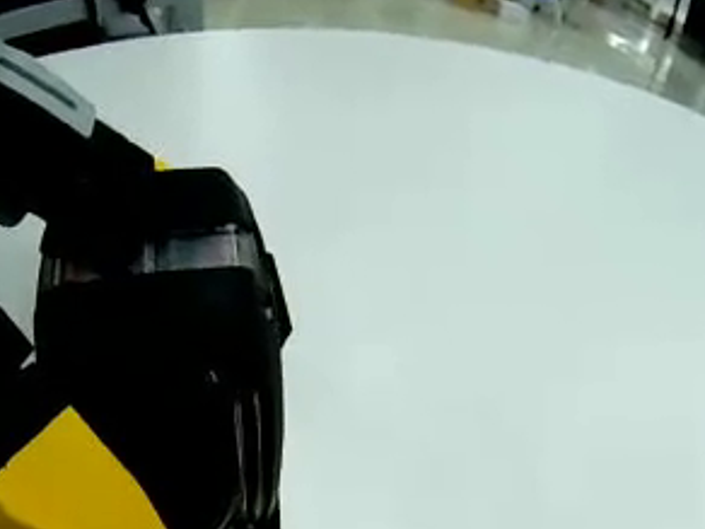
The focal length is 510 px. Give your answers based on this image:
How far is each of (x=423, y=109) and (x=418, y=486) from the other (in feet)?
0.817

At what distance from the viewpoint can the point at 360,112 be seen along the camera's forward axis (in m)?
0.309

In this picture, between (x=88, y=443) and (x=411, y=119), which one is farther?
(x=411, y=119)

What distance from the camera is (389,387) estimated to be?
16.9 cm

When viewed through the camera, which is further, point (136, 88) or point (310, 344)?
point (136, 88)

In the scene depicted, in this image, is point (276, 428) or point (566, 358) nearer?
point (276, 428)

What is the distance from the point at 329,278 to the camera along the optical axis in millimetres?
198

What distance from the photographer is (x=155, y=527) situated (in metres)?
0.068

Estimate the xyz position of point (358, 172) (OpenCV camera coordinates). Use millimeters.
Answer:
(4, -46, 255)

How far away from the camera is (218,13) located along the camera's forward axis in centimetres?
264.5

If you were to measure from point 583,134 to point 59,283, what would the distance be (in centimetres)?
39.1

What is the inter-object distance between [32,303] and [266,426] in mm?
132

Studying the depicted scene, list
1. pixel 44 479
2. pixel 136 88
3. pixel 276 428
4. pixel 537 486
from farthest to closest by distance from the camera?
1. pixel 136 88
2. pixel 537 486
3. pixel 276 428
4. pixel 44 479

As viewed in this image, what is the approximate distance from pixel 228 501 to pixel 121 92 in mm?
331

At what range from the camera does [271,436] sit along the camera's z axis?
0.280 ft

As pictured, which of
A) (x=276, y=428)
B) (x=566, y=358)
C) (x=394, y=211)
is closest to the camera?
(x=276, y=428)

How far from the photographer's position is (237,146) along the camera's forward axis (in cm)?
25.6

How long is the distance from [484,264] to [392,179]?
64mm

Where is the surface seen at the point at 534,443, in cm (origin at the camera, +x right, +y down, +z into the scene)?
(6.7, 5.8, 16.5)

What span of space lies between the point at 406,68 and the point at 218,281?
0.352 m

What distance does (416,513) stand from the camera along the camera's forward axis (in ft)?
0.456

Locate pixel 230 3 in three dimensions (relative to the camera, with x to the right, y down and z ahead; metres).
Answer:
(-0.621, -1.631, 2.807)

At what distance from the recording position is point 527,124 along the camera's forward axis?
0.351 metres
